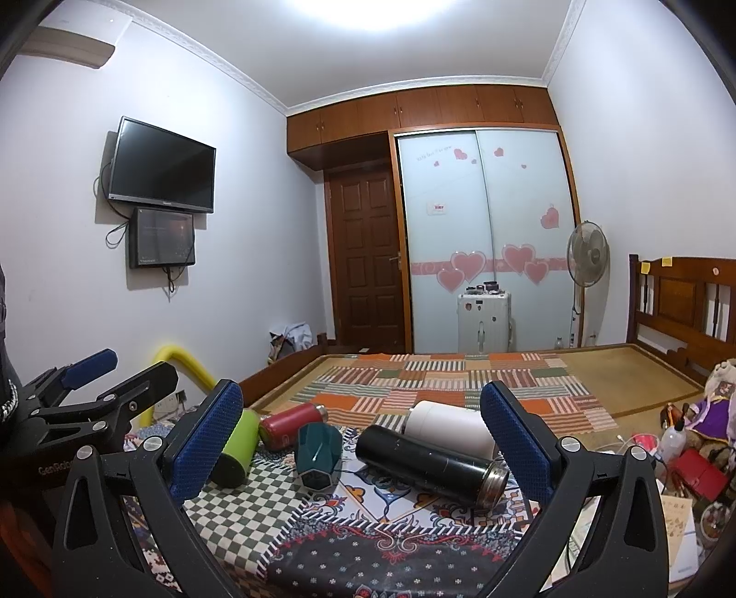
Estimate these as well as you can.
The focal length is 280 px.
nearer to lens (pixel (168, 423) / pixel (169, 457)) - Pixel (169, 457).
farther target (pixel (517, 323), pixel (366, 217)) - Pixel (366, 217).
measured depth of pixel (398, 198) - 2.21m.
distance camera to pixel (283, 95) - 2.06m.
